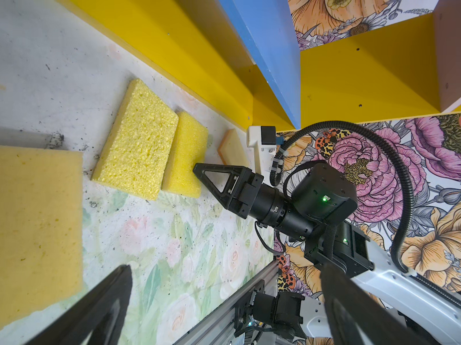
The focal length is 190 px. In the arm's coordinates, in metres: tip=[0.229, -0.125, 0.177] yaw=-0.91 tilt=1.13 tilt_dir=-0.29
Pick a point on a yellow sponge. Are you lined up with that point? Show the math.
Yellow sponge: pixel (131, 164)
Where the gripper would land, going straight down: (74, 238)
Offset right in the picture ≈ 0.053 m
Offset up in the picture ≈ 0.064 m
Picture right, in the arm's axes = (cos(yaw), sin(yaw)) = (cos(-0.91), sin(-0.91)) = (0.614, -0.790)
Picture up, in the arm's axes = (-sin(yaw), cos(yaw)) = (0.790, 0.614)
Move = offset right * picture right + offset up * picture up = 0.053 * (0.614, -0.790) + 0.064 * (0.790, 0.614) = (0.083, -0.003) m
Goal = tip + move = (0.229, -0.125) + (0.083, -0.003) = (0.312, -0.128) m
Distance to move = sqrt(0.083^2 + (-0.003)^2) = 0.083 m
Lined up (within 0.02 m)? 0.083 >= 0.02, so no
